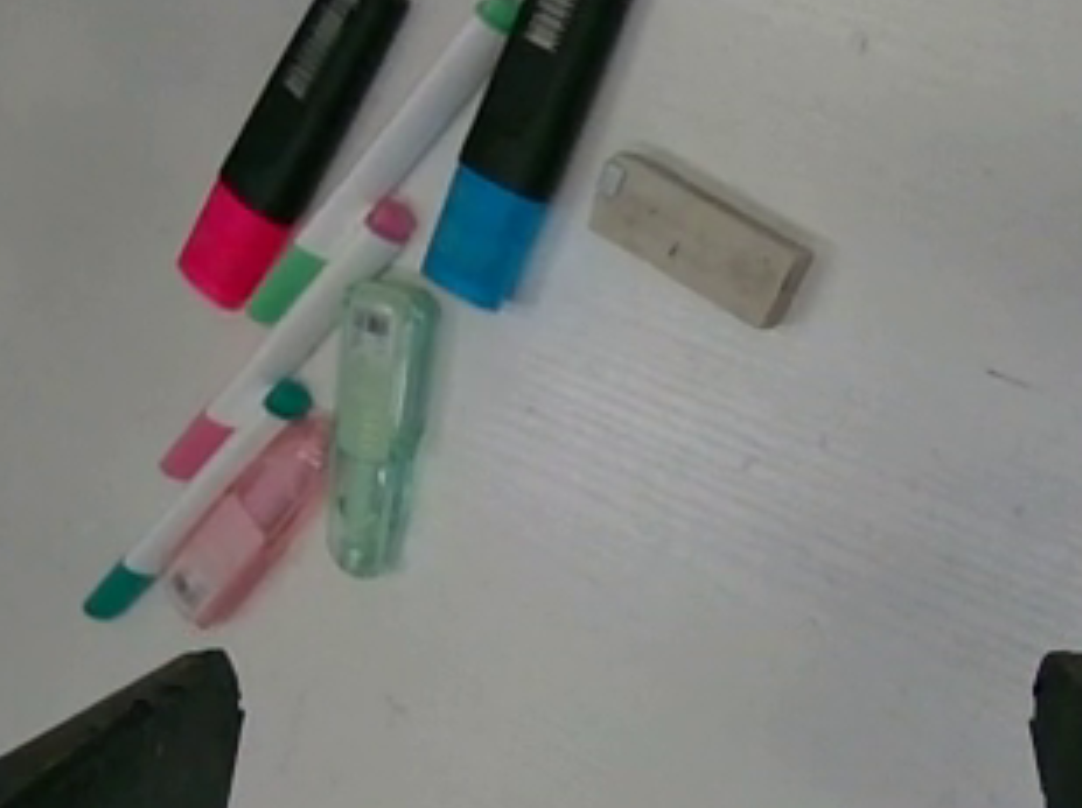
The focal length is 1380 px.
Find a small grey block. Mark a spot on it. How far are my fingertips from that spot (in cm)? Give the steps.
Where the fingertips would meet: pixel (629, 688), depth ≈ 14.9 cm
Small grey block: pixel (712, 243), depth ≈ 32.2 cm
Ahead = object depth - fingertip depth = 32.2 - 14.9 = 17.3 cm
Right of the fingertips ≈ 1.7 cm
Down from the fingertips ≈ -7.7 cm
Distance = √(ahead² + right² + down²) = √(17.3² + 1.7² + (-7.7)²) = 19.0 cm
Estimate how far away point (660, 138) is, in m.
0.34
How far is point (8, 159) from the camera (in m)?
0.45
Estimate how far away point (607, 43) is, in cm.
33.3
